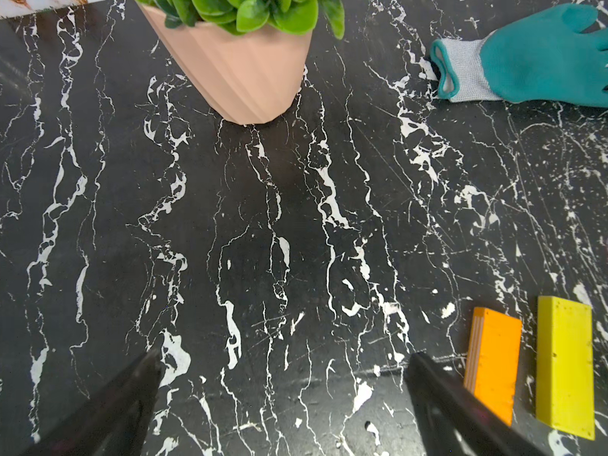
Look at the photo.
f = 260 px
From the lens, pixel (247, 67) is about 180mm away.
Relative to the camera, pixel (334, 384) sits at a depth of 214mm.
Seen from the camera, pixel (225, 161) lies at a depth of 256mm.
The Euclidean distance from pixel (247, 67) to pixel (334, 384) measures 240mm.
Taking depth into account, pixel (111, 208) and pixel (408, 212) are 291mm apart.
The direct distance between pixel (57, 233) and pixel (225, 161) works out to 179mm.
Pixel (57, 233) appears at a camera distance of 237mm.
